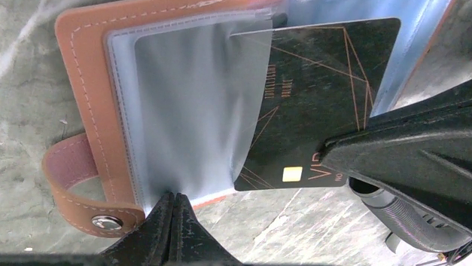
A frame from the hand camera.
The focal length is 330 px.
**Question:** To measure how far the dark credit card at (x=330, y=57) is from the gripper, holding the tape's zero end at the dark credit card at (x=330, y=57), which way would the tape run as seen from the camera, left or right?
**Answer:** Left.

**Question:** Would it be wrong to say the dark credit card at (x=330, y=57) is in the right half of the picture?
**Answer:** No.

